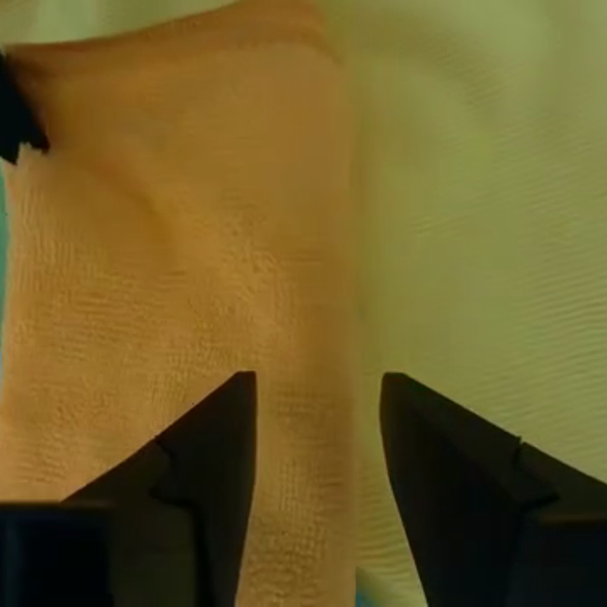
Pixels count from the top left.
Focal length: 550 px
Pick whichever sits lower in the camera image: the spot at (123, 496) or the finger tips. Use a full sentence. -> The spot at (123, 496) is lower in the camera image.
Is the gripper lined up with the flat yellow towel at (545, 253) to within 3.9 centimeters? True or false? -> False.
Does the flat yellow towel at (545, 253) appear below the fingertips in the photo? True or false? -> False.
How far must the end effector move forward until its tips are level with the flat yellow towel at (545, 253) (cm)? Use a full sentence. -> The approach depth from the fingertips to the flat yellow towel at (545, 253) is about 4 centimeters.
